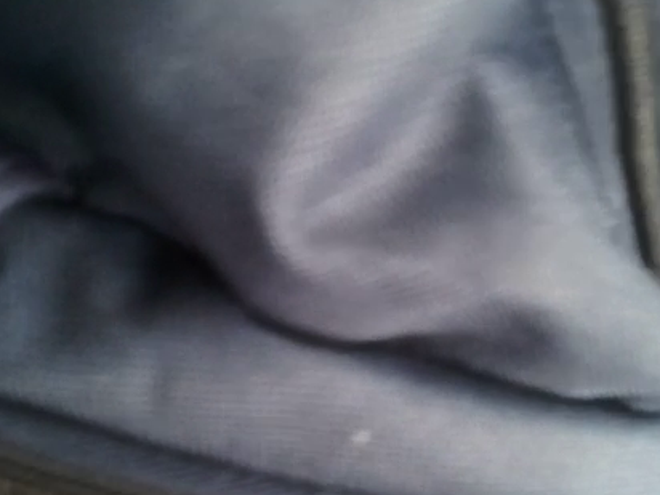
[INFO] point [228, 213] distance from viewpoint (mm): 91
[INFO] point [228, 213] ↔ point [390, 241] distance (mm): 19
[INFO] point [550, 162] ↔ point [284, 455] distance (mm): 50
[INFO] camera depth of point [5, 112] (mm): 92
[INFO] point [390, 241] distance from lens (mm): 95
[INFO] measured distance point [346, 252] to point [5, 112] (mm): 43
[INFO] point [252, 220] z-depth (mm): 90
